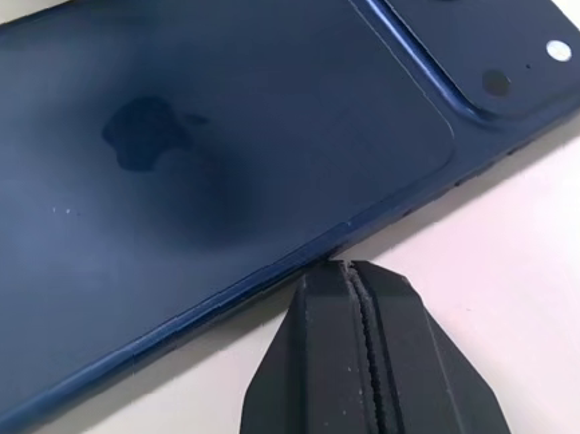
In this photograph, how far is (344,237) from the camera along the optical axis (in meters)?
0.10

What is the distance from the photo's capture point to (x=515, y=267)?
0.11 meters

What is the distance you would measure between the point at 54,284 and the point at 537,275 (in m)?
0.09

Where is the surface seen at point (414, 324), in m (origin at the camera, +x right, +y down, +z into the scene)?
(0.017, 0.015, 0.071)

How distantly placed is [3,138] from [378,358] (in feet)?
0.25

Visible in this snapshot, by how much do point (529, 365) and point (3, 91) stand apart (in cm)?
11.4

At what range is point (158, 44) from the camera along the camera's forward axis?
107mm

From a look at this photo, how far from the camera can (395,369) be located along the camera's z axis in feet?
0.21

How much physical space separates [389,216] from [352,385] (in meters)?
0.04

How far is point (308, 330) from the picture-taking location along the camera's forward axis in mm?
69

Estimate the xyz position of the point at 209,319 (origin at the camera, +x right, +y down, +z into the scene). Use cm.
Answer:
(-1.3, 1.7, 8.8)

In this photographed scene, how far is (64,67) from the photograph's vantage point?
0.339 ft

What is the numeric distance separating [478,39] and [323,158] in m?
0.05

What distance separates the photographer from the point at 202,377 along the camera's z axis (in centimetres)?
8.9

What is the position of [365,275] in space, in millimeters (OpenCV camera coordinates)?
(12, 9, 84)

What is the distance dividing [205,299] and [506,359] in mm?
60

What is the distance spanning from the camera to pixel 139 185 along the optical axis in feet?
0.31

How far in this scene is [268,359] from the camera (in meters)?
0.07
